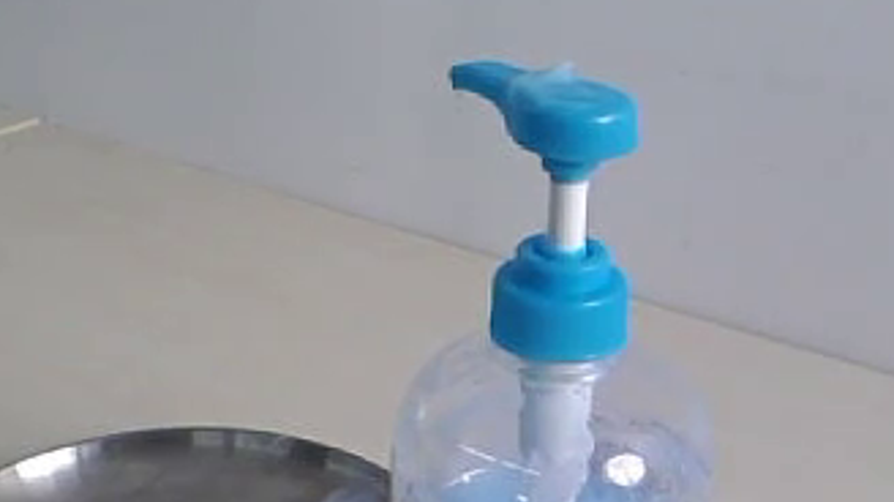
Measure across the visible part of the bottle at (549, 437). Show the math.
Real size ≈ 8.5 cm
Endpoints: (397, 431), (707, 444)
Size in pixels = sqrt((707 - 397)^2 + (444 - 431)^2) = 310 px
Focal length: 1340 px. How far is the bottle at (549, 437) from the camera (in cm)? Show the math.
Distance from the camera = focal length * real size / size in pixels = 1340 * 8.5 / 310 = 36.7 cm
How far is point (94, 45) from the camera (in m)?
1.037
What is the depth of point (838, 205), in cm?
72.1
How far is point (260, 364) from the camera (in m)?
0.747
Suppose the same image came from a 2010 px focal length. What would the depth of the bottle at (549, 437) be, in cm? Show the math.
Distance from the camera = focal length * real size / size in pixels = 2010 * 8.5 / 310 = 55.1 cm
